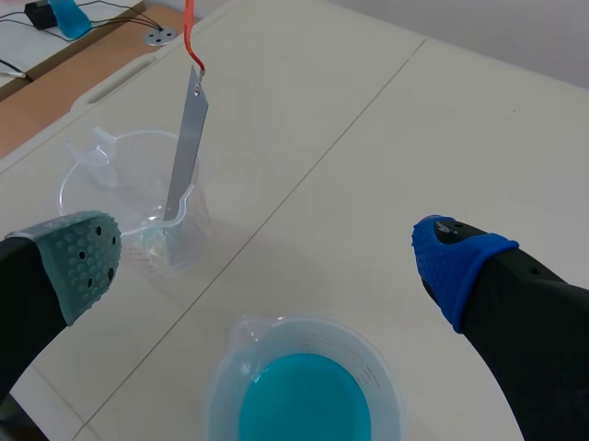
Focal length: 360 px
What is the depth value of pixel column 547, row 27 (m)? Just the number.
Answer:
0.464
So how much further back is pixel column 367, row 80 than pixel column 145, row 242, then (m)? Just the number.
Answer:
0.167
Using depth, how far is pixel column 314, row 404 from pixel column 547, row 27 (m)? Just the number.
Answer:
0.539
